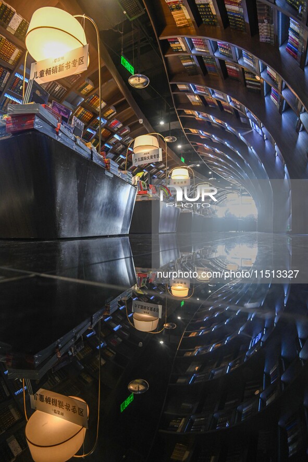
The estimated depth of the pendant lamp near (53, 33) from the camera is 1.85 m.
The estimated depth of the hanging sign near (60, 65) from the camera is 1.84 m.
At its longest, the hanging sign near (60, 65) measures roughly 0.40 m.
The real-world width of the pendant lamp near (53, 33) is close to 0.39 m.
